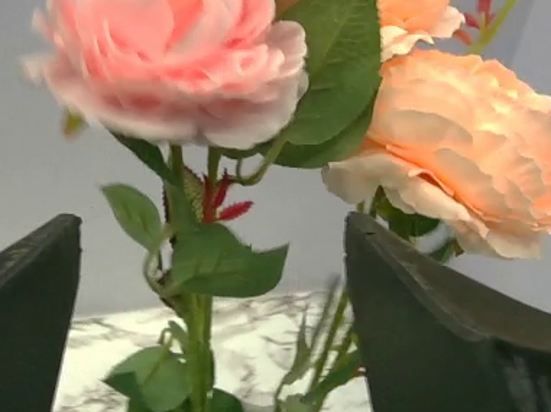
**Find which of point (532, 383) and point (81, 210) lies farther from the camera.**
point (81, 210)

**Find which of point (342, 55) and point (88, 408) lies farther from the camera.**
point (88, 408)

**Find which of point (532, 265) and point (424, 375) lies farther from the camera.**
point (532, 265)

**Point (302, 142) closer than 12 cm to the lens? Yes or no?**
No.

